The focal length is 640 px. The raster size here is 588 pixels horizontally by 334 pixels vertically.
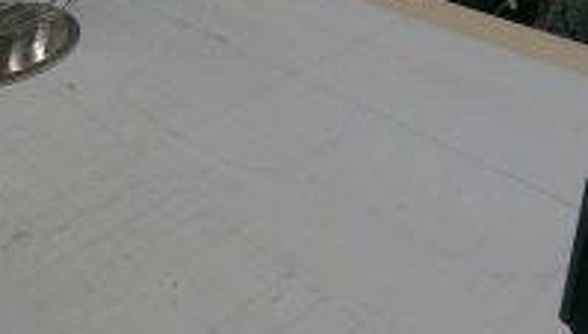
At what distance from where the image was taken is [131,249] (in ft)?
0.954

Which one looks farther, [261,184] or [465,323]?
[261,184]

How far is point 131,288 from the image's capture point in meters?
0.271

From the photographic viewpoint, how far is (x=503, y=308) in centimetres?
27.8

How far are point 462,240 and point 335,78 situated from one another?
6.28 inches

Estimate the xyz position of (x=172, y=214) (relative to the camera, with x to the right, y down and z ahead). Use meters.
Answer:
(-0.060, 0.023, 0.312)

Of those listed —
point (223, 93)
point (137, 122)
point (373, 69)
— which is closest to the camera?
point (137, 122)

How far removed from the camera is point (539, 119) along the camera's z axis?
0.397 m

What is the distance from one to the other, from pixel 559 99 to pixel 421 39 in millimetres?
105

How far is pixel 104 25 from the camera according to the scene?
0.486 metres

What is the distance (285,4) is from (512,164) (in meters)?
0.243

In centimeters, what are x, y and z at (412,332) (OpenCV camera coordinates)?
(4.5, 6.5, 26.4)

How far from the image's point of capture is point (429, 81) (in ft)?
1.407

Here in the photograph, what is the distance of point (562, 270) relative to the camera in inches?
11.75

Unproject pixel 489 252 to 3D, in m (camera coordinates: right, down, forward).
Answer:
(0.085, 0.038, 0.304)

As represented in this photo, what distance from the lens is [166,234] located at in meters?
0.300

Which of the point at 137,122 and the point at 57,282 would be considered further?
the point at 137,122

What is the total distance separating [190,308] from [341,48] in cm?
25.7

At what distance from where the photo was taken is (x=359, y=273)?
28.8cm

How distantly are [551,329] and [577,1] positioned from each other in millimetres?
1868

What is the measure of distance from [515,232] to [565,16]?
1.828 meters

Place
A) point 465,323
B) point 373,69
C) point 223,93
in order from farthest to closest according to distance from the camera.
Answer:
point 373,69 → point 223,93 → point 465,323

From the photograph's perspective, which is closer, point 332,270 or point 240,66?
point 332,270
